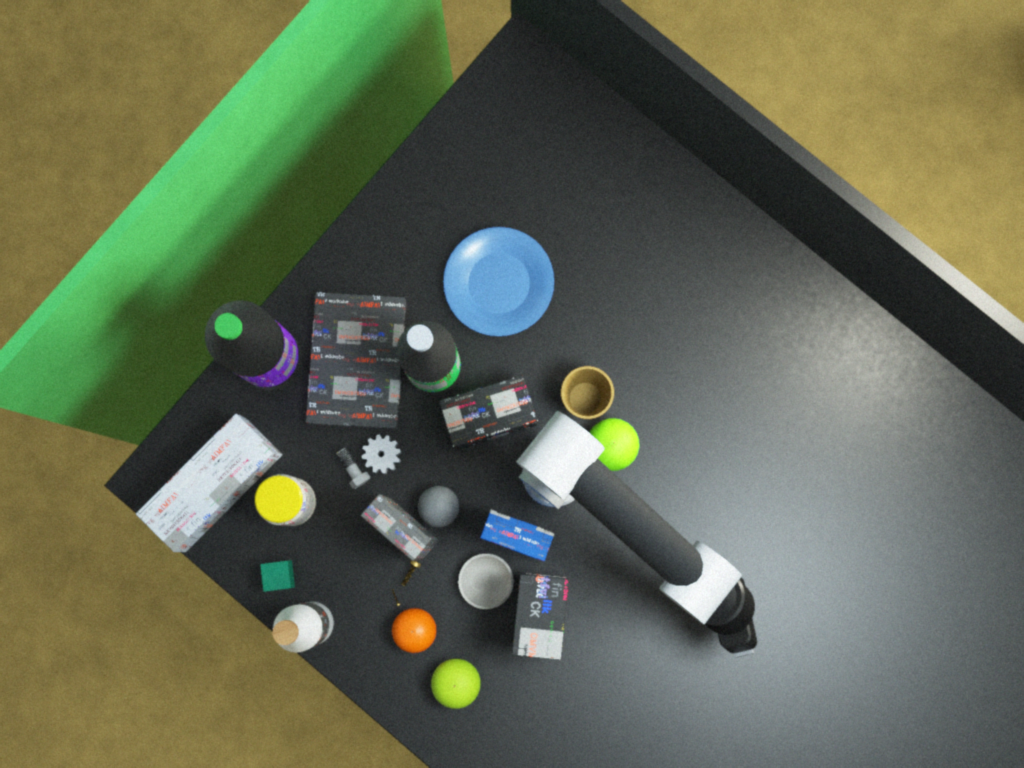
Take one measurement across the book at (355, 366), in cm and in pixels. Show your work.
Real size ≈ 18.3 cm
Edges: (351, 425), (360, 295)
Size in pixels = √((360 − 351)² + (425 − 295)²) = 130 px
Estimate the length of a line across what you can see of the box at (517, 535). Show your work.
Real size ≈ 8.4 cm
Edges: (486, 524), (548, 547)
Size in pixels = √((548 − 486)² + (547 − 524)²) = 66 px
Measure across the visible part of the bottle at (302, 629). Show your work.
Real size ≈ 5.7 cm
Edges: (295, 605), (309, 648)
Size in pixels = √((309 − 295)² + (648 − 605)²) = 45 px
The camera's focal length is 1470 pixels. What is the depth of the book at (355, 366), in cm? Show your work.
Distance = focal length × real size ÷ size in pixels = 1470 × 18.3 ÷ 130 = 206.9 cm
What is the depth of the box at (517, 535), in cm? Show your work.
Distance = focal length × real size ÷ size in pixels = 1470 × 8.4 ÷ 66 = 187.1 cm
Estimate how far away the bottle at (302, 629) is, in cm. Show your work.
Distance = focal length × real size ÷ size in pixels = 1470 × 5.7 ÷ 45 = 186.2 cm
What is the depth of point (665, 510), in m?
2.04
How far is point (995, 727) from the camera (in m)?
2.01
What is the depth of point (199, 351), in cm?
269.3
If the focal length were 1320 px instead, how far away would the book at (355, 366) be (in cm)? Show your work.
Distance = focal length × real size ÷ size in pixels = 1320 × 18.3 ÷ 130 = 185.8 cm
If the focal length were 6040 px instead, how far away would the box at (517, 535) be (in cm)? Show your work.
Distance = focal length × real size ÷ size in pixels = 6040 × 8.4 ÷ 66 = 768.7 cm
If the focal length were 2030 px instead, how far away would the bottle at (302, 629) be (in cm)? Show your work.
Distance = focal length × real size ÷ size in pixels = 2030 × 5.7 ÷ 45 = 257.1 cm
